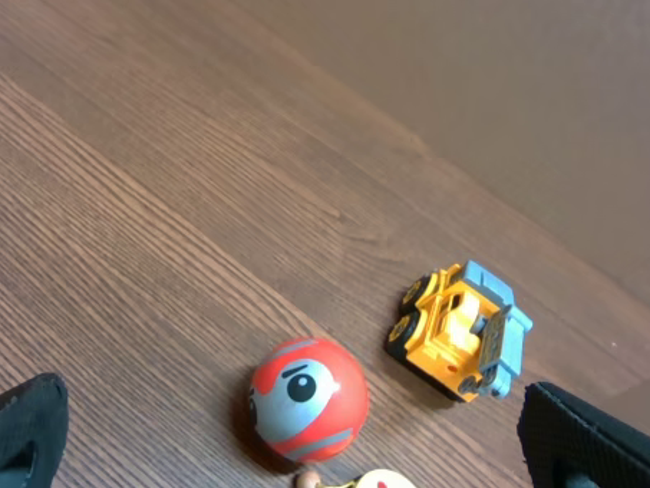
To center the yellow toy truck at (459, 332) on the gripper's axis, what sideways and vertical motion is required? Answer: right 9.8 cm, down 10.5 cm
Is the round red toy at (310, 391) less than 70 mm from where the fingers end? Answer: nope
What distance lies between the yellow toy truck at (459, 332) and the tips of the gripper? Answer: around 21.1 cm
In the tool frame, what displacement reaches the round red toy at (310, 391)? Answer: right 0.6 cm, down 8.2 cm, forward 8.5 cm
